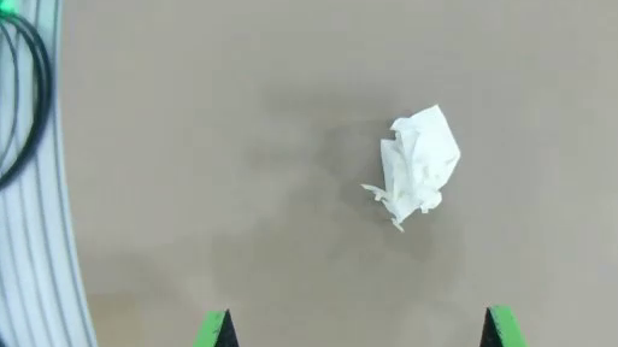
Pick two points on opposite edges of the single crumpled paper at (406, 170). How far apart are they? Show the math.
Real size: about 6.0 cm
Edges: (375, 195), (452, 134)
Size in the image = sqrt((452 - 375)^2 + (195 - 134)^2) = 98 px
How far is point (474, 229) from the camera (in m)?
0.278
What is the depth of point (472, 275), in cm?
28.0
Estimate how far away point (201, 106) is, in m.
0.256
